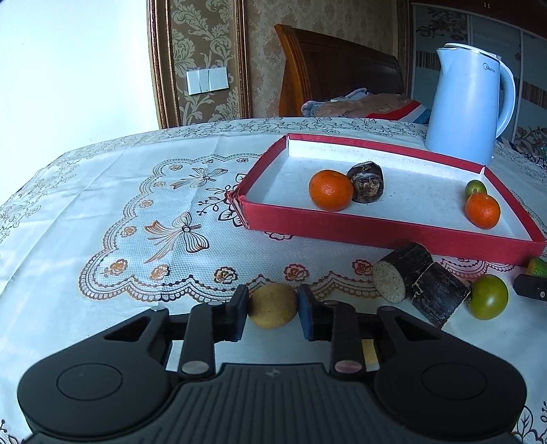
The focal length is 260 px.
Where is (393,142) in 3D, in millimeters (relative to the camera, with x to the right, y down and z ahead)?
(233, -157, 456)

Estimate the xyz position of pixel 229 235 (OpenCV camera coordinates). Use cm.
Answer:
(-3.9, 1.2, 23.0)

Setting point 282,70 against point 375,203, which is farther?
point 282,70

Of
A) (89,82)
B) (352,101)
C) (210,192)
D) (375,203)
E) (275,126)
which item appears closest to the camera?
(375,203)

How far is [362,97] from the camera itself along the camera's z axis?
138.6 cm

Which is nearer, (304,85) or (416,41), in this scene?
(304,85)

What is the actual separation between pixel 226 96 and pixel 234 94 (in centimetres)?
4.4

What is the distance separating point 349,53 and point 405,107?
0.508m

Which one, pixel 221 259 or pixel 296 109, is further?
pixel 296 109

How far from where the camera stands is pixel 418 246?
16.1 centimetres

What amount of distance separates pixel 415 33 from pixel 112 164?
12.937 ft

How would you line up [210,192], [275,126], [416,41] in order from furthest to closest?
[416,41]
[275,126]
[210,192]

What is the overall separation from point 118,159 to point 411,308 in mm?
506

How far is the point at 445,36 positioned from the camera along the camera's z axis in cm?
221.0

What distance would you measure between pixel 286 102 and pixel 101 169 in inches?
39.00

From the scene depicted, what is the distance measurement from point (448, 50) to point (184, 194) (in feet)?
1.636

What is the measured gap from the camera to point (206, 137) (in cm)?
47.3

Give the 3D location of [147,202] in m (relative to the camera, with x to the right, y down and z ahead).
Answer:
(-0.150, -0.023, 0.284)

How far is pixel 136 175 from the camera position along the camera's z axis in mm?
355

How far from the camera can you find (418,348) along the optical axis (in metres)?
0.061

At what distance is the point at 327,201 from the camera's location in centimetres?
24.1

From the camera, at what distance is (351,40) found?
58.74 inches

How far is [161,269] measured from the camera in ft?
0.631
